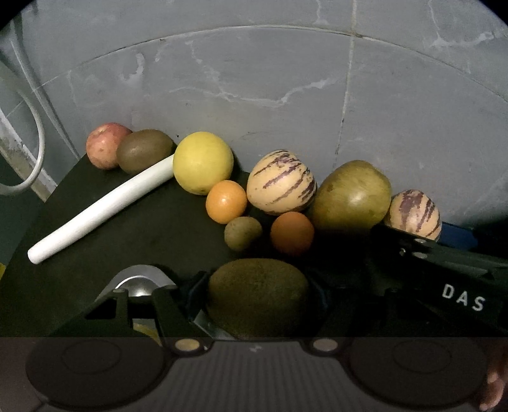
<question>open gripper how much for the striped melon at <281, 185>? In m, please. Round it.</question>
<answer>0.05</answer>
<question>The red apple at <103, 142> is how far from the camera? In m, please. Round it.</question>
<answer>0.23</answer>
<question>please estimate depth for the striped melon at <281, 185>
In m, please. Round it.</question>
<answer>0.17</answer>
